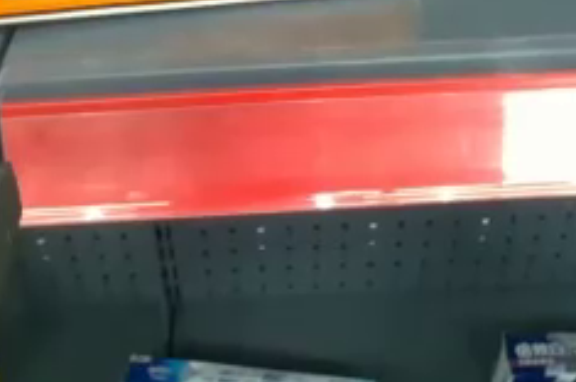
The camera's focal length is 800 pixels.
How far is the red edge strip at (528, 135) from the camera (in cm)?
27.3
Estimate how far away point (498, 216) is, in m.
0.710
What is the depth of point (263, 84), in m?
0.268
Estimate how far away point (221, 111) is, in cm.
26.8
